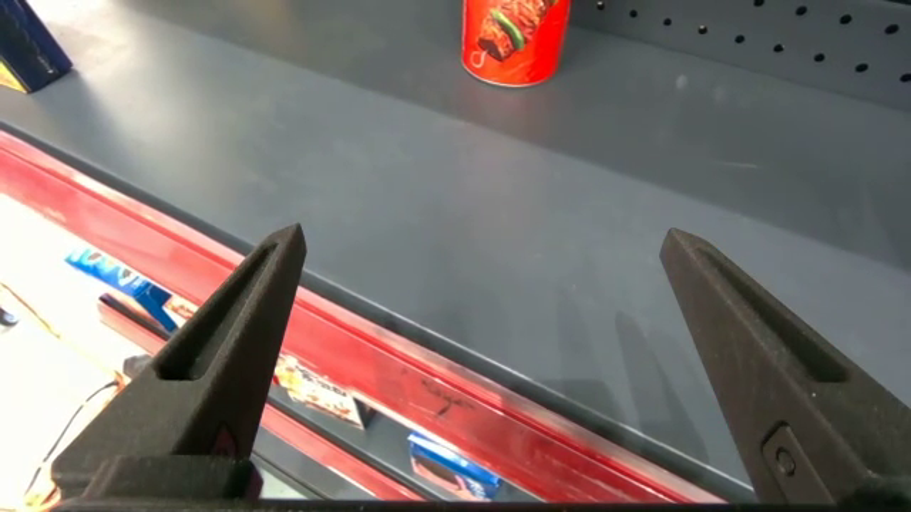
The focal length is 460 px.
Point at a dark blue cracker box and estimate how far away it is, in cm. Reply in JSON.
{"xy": [36, 63], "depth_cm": 29.4}
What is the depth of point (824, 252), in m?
0.231
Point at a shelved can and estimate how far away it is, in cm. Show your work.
Location: (514, 29)
Endpoints: (463, 43), (561, 43)
Apparent size = 561 - 463 = 98 px
Actual size ≈ 6.5 cm
Distance = focal length · actual size / apparent size = 460 · 6.5 / 98 = 30.5 cm
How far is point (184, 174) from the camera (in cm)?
27.0
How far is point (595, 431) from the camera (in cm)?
18.5
